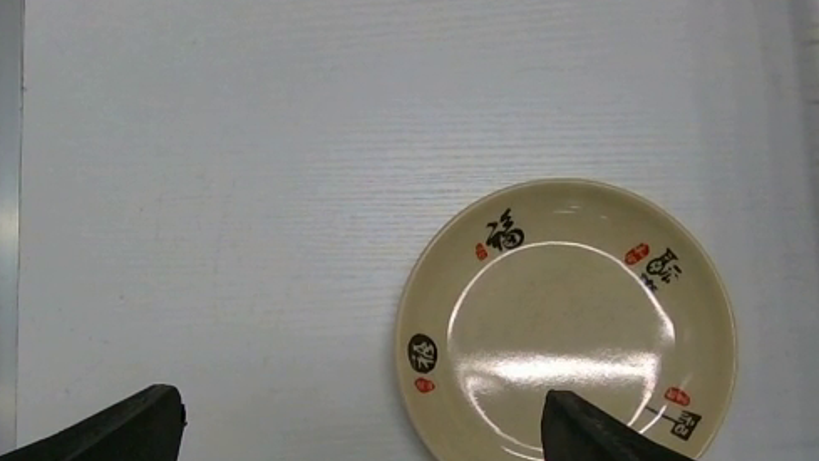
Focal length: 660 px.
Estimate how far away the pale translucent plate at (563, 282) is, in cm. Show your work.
Actual span ≈ 15.1 cm
Edge pixels: (403, 402), (718, 276)
Span in pixels = √((718 − 403)² + (402 − 276)²) = 339 px
Distance = focal length × actual span / span in pixels = 660 × 15.1 / 339 = 29.4 cm
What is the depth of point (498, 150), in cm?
31.6
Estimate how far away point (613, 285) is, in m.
0.30
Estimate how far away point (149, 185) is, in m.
0.32
